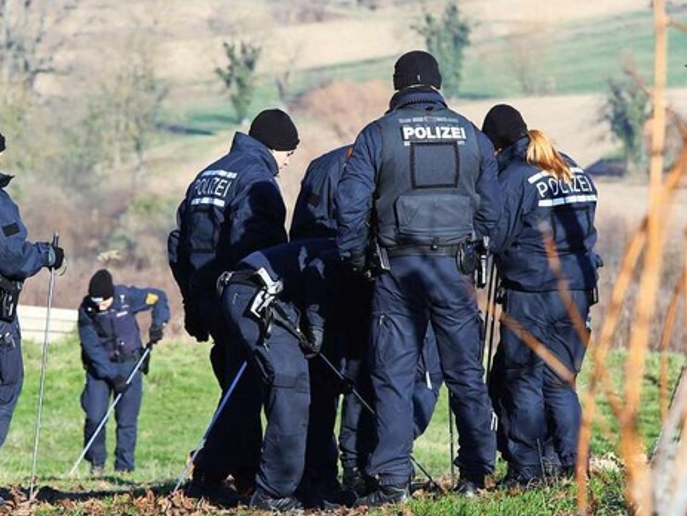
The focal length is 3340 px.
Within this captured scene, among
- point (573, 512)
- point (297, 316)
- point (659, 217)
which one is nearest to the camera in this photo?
point (659, 217)

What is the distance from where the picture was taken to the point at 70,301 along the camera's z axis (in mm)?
78428

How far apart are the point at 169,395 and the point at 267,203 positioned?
88.9ft

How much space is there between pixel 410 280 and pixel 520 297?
2251mm

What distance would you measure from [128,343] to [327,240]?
1471 cm

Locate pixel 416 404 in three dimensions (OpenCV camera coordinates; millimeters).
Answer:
(439, 883, 20172)

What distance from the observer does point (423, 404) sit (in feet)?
65.7

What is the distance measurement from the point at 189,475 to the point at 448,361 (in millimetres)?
3507

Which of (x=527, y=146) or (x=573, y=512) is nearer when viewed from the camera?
(x=573, y=512)

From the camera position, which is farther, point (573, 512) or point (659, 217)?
point (573, 512)

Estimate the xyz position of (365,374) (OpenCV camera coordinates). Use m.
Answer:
(0.12, 0.64, 18.49)

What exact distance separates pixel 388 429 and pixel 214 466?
9.37ft

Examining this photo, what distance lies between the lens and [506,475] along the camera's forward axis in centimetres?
1865

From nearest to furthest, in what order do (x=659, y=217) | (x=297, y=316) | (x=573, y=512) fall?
(x=659, y=217)
(x=573, y=512)
(x=297, y=316)

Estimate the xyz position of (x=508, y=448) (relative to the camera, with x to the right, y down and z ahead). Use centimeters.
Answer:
(93, 107, 1880)

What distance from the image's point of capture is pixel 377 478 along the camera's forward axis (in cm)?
1678

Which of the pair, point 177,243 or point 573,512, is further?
point 177,243

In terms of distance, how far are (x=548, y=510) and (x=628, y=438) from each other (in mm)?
8419

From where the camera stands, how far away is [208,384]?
46.4 metres

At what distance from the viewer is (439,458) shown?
110ft

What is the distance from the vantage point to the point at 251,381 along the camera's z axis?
1906cm

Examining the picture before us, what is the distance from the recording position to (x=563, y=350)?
61.5 feet

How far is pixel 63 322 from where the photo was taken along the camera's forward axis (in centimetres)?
5120
